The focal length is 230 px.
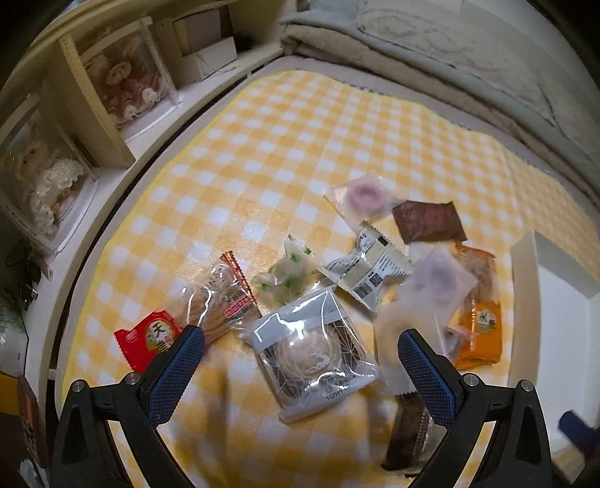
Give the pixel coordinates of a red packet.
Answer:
[150, 341]

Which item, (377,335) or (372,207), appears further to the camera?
(372,207)

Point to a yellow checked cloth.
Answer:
(262, 150)

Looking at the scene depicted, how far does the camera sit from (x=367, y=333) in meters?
0.209

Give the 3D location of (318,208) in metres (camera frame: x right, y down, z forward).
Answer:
(0.020, -0.059, 0.274)

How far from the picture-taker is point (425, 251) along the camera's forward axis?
25.0 cm

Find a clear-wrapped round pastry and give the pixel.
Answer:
[311,349]

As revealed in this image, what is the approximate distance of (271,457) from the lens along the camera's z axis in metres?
0.160

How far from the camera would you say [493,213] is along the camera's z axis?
271 mm

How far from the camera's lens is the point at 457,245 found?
0.816 feet

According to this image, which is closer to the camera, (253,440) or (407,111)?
(253,440)

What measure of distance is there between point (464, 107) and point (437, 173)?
13.94 inches

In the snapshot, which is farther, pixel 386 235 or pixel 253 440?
pixel 386 235

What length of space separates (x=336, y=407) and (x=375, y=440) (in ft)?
0.166

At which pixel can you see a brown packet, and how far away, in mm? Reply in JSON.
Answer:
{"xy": [427, 221], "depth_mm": 264}

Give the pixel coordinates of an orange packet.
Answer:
(480, 323)

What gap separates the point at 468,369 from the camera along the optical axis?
186mm

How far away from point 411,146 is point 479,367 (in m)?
0.326

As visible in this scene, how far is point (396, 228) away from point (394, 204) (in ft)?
0.118

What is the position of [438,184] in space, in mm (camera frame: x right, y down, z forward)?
(198, -109, 296)

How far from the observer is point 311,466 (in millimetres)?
155

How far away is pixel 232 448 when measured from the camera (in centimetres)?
16.4
